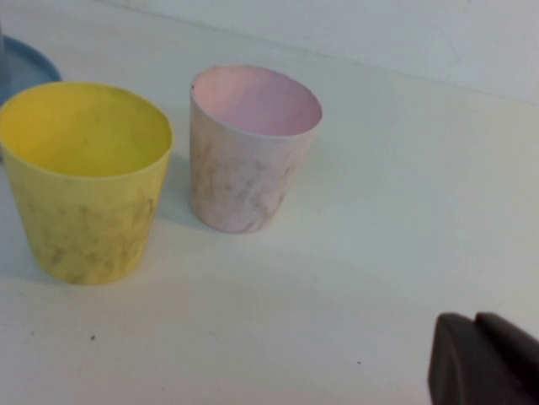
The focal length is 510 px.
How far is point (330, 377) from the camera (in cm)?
31.5
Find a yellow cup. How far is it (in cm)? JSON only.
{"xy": [85, 180], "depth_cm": 24.4}
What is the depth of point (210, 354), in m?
0.308
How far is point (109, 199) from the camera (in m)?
0.261
